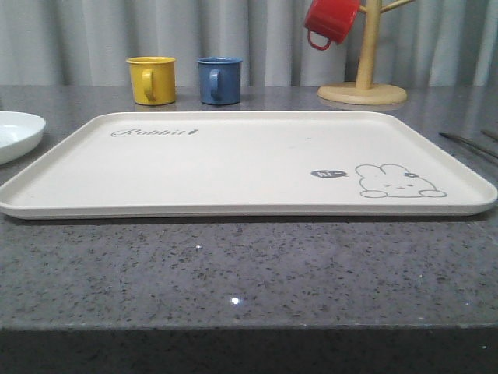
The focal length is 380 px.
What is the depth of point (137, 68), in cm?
59.2
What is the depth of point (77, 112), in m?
0.867
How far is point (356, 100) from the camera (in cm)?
62.0
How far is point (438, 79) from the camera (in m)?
0.770
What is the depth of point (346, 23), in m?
0.609
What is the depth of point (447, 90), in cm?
77.7
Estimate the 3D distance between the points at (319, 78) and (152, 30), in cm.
36.3
